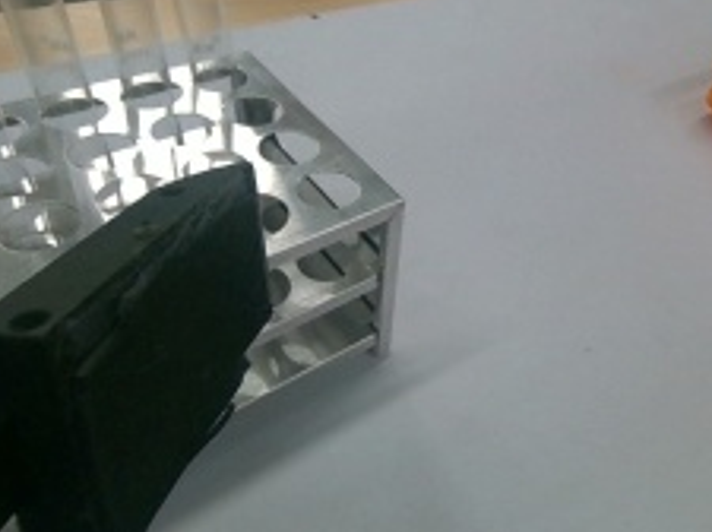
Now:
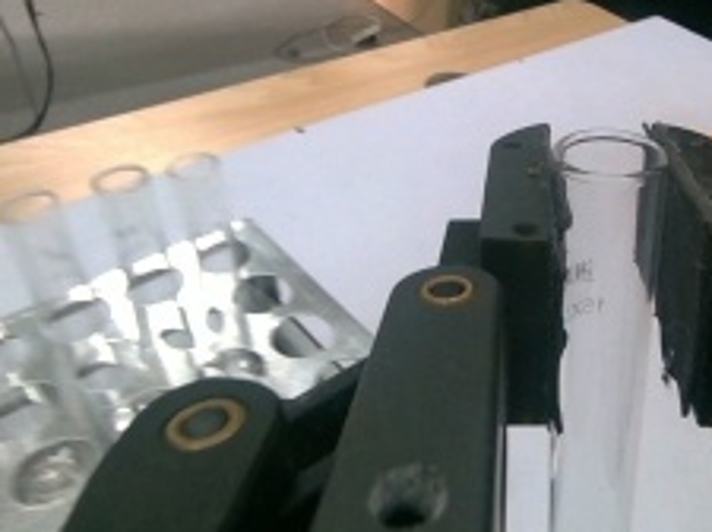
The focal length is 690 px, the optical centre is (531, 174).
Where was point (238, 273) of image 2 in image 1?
[234, 94]
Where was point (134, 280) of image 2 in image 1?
[132, 89]
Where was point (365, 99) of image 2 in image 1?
[383, 1]
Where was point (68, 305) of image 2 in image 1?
[66, 102]
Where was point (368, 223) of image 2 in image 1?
[374, 101]
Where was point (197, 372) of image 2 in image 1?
[179, 164]
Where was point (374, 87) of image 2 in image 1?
out of view
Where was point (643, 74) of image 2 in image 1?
out of view
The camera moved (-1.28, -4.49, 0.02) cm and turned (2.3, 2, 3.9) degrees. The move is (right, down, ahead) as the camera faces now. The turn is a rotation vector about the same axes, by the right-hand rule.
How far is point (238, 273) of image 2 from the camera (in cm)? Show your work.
Same point in image 1: (234, 94)
Lens distortion: small
Without the rotation = (234, 94) rotated by (-2.3, -2, -3.9) degrees = (202, 142)
Parallax in y = 142 - 273 = -131 px
Pixels from centre = 142 - 174 = -32 px
Depth = (focal length * move down - pixels from centre * move ahead) / parallax = (690 * (-4.49) - (-32) * 0.02) / (-131) = (-3098.1 - (-0.64)) / (-131) = -3097.46 / (-131) = 23.6 cm
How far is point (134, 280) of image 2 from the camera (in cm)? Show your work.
Same point in image 1: (132, 89)
Lens distortion: small
Without the rotation = (132, 89) rotated by (-2.3, -2, -3.9) degrees = (97, 144)
Parallax in y = 144 - 280 = -136 px
Pixels from centre = 144 - 174 = -30 px
Depth = (focal length * move down - pixels from centre * move ahead) / parallax = (690 * (-4.49) - (-30) * 0.02) / (-136) = (-3098.1 - (-0.6)) / (-136) = -3097.5 / (-136) = 22.8 cm
